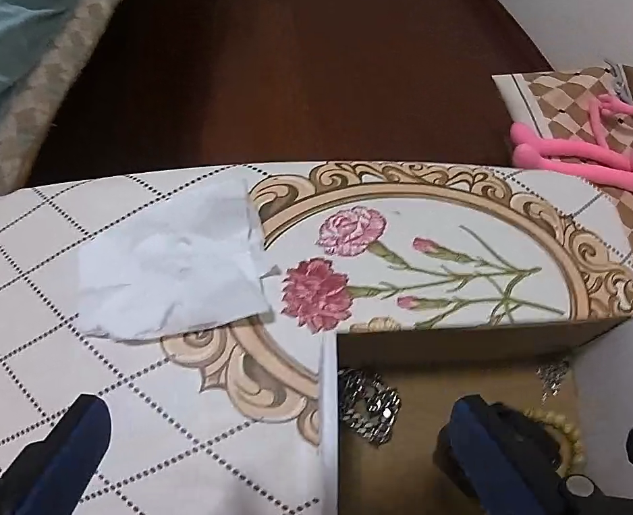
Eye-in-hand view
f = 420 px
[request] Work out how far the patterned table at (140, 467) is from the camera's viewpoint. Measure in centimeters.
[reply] 20.4 centimetres
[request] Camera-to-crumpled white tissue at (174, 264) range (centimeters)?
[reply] 25.6 centimetres
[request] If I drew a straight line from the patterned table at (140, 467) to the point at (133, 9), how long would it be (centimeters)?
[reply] 156.7 centimetres
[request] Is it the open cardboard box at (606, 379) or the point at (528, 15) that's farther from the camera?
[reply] the point at (528, 15)
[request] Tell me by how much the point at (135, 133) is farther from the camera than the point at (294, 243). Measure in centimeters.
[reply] 63.5 centimetres
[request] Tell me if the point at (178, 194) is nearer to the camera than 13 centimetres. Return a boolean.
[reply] false
